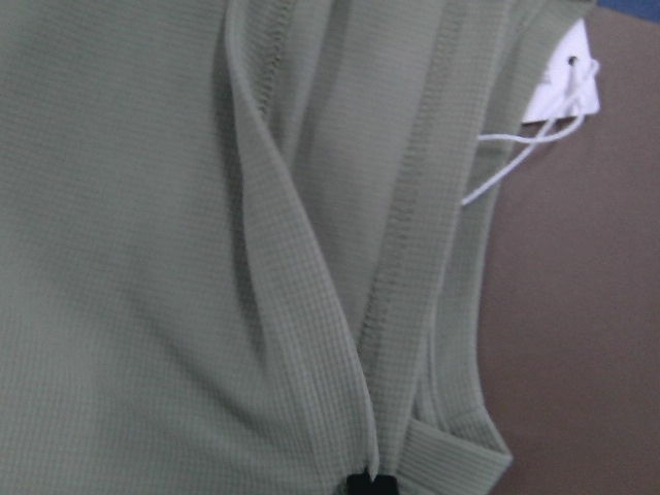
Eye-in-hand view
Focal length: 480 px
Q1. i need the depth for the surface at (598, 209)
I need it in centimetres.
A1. The surface at (598, 209) sits about 16.7 centimetres away.

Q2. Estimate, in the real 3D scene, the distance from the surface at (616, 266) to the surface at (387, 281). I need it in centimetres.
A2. 8.1 centimetres or so.

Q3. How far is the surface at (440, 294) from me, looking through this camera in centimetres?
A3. It's 16.0 centimetres away.

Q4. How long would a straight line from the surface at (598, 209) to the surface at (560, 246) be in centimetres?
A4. Just about 1.9 centimetres.

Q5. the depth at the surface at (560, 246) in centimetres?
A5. Close to 16.6 centimetres.

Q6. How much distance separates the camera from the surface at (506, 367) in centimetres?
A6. I'd say 16.2 centimetres.

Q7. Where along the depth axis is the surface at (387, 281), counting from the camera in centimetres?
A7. 15.8 centimetres from the camera.

